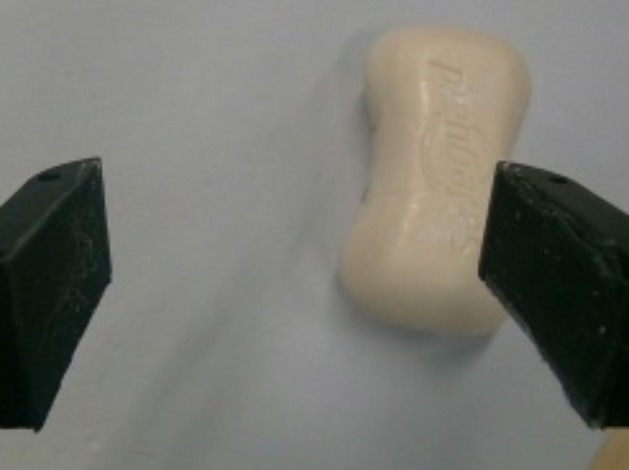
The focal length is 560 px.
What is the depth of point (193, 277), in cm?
17.5
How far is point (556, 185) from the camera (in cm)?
9.4
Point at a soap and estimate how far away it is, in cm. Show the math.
Pixel: (446, 75)
Edge pixels: (418, 327), (451, 30)
Apparent size = √((451 - 418)² + (327 - 30)²) = 299 px
Real size ≈ 8.9 cm
Distance = focal length × real size / apparent size = 560 × 8.9 / 299 = 16.7 cm
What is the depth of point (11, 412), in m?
0.076
